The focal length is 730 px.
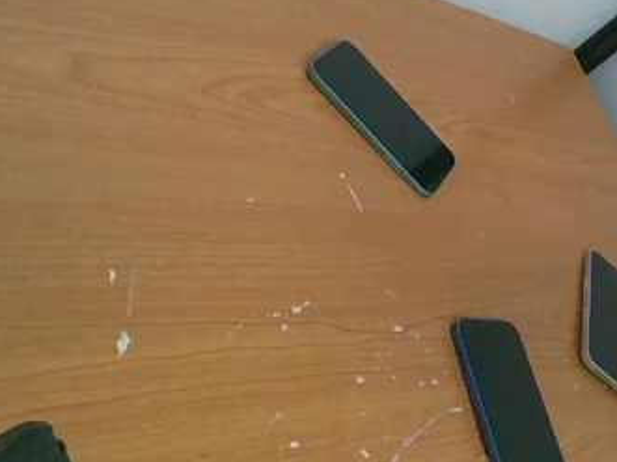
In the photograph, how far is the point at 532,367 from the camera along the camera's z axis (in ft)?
1.803

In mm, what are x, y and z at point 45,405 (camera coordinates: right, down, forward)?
(-119, 80, 356)

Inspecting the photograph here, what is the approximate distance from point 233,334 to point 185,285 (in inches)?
1.54

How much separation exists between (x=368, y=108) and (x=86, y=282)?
0.291 m

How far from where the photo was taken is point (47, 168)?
1.375 ft

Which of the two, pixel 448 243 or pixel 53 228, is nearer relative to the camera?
pixel 53 228

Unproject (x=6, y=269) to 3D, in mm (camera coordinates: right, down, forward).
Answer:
(-146, 18, 378)

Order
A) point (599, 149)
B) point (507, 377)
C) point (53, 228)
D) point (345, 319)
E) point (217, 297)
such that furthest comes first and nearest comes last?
point (599, 149) → point (507, 377) → point (345, 319) → point (217, 297) → point (53, 228)

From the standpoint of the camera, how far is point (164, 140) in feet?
1.557

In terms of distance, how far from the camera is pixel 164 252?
43.3 centimetres

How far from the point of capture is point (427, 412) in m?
0.481

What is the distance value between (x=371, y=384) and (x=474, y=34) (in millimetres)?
484

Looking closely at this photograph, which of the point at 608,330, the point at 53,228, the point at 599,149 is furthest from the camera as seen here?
the point at 599,149

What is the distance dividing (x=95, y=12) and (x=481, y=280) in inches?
13.66

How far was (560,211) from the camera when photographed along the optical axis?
711 mm

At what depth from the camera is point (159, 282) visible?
16.59 inches

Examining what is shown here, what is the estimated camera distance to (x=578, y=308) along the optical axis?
2.114 feet

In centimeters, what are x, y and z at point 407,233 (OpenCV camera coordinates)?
(7.7, 0.2, 56.2)

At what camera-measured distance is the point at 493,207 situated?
0.646 m

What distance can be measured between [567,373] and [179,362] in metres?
0.339

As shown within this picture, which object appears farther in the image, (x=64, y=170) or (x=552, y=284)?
(x=552, y=284)

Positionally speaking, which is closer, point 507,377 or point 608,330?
point 507,377

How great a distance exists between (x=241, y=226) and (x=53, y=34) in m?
0.165
